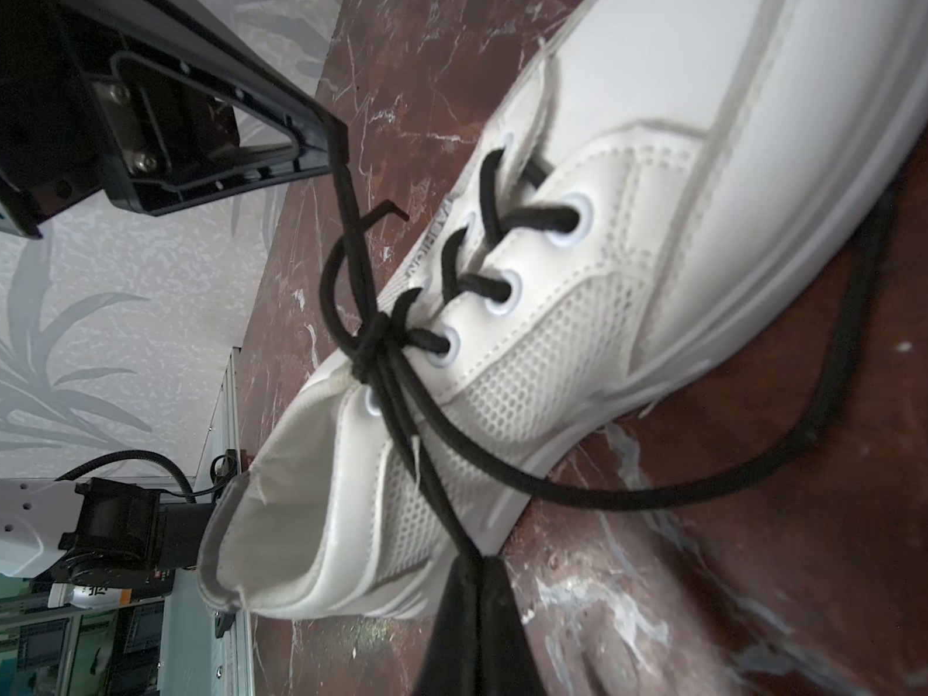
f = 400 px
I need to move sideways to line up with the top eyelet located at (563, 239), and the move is 1.8 cm right.
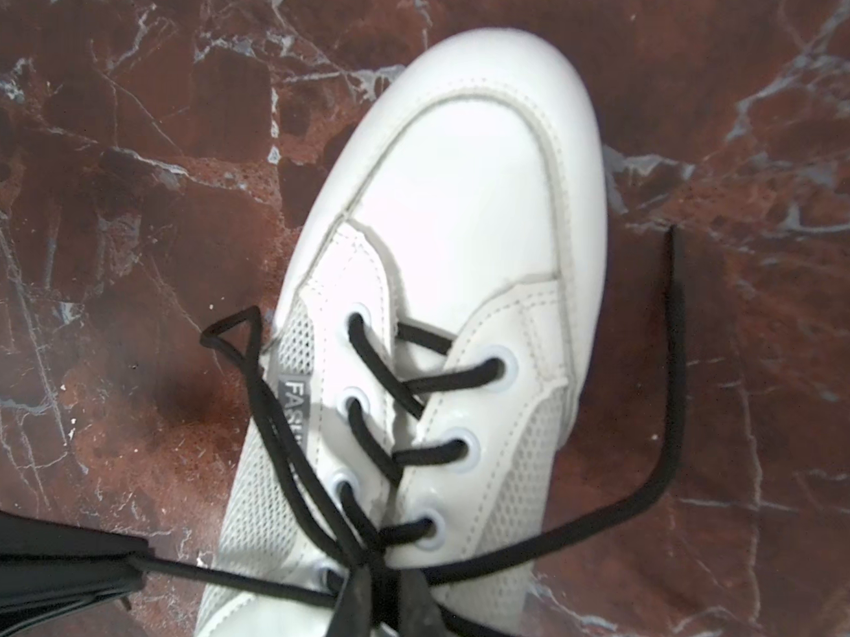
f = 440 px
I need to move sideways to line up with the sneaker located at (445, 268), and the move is 1.7 cm right.
